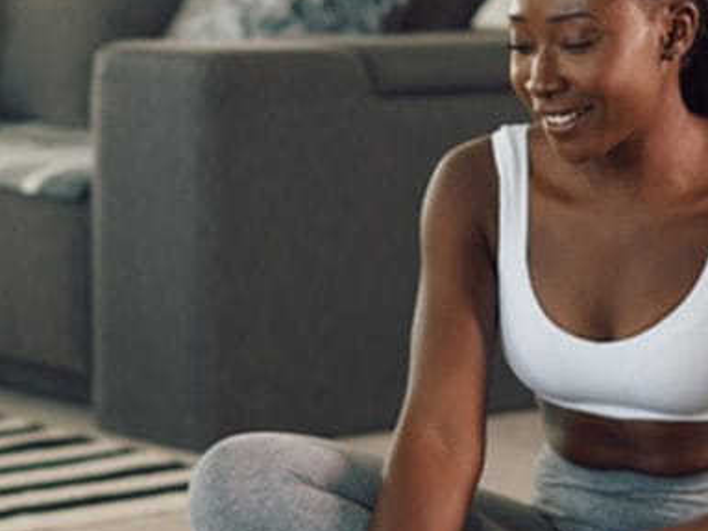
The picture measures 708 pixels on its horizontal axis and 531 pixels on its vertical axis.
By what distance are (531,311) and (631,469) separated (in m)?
0.17

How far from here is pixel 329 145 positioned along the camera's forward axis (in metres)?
3.71

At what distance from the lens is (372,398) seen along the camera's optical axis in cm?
382

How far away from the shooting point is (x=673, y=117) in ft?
6.98

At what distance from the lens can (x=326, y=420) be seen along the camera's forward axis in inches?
148

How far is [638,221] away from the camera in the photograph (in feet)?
6.98

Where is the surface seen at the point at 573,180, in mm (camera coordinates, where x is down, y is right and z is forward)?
(-71, 185, 2167)

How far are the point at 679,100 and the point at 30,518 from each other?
1334 millimetres

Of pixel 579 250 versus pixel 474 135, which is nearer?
pixel 579 250

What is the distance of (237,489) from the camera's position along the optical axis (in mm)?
2204

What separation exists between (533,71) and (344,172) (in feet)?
5.58

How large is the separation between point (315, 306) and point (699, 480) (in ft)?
5.28

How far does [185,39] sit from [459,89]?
493mm

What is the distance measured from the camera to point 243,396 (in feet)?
12.0

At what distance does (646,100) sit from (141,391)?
1.77 m

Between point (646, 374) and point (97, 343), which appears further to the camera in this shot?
point (97, 343)

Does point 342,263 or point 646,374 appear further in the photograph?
point 342,263

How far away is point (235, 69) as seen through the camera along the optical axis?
11.8 feet

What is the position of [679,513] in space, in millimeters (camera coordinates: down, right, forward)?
(209, 274, 2162)

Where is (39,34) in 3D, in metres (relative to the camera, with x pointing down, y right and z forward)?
(-0.43, -0.58, 4.72)

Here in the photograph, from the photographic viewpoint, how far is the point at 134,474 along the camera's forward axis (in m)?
3.48
